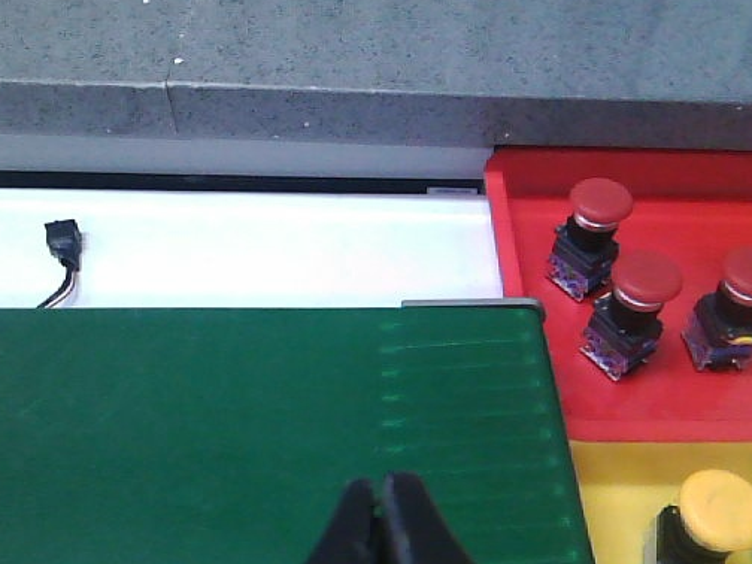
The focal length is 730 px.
Would a small pan to the left move the red button at [645, 276] closer to the edge of the picture?
Options: yes | no
Answer:
yes
Would the red-capped button at [602, 202] get closer to the centre if the camera's view shifted right?
Options: no | yes
Answer:
yes
